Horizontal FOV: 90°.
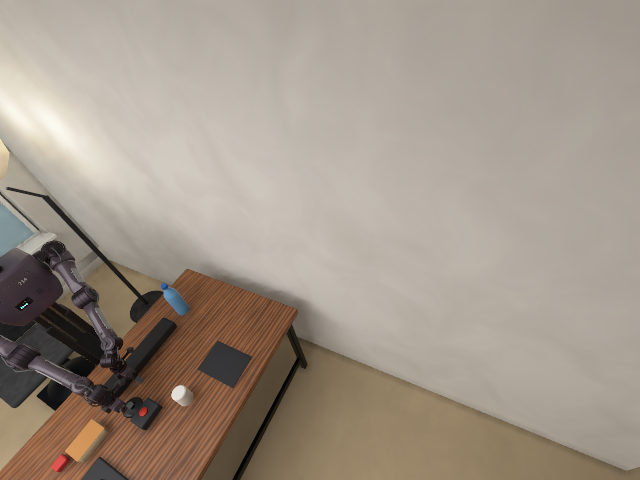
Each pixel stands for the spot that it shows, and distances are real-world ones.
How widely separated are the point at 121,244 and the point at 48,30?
199.2 centimetres

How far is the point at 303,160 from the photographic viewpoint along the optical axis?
1.230 meters

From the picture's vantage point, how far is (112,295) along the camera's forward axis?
3192 millimetres

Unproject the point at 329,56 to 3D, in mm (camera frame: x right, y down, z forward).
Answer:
(27, -521, 908)

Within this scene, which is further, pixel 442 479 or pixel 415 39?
pixel 442 479

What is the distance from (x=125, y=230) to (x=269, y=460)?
2.068m

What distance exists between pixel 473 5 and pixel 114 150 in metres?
1.877

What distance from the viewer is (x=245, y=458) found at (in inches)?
74.68

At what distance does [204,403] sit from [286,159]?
4.176 ft

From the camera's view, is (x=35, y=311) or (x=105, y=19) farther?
(x=35, y=311)

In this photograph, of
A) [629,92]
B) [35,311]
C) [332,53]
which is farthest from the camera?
[35,311]

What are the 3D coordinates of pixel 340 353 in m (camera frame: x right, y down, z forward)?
(0.157, 0.868, 2.446)

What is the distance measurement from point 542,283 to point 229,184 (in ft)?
4.479

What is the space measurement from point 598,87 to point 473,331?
111.9 cm

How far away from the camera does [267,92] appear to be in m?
1.086

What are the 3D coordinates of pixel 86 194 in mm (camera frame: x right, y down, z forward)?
(-1816, -354, 2488)

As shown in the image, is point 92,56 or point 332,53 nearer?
point 332,53

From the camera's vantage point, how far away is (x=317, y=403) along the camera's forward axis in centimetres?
223.3

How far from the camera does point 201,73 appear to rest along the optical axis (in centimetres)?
115.5

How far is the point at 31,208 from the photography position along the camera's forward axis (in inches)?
108.54

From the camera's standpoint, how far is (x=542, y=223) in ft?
3.197

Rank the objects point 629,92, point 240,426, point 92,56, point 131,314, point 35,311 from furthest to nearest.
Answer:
point 131,314
point 240,426
point 35,311
point 92,56
point 629,92

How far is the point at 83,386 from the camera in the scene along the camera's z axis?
1404 mm
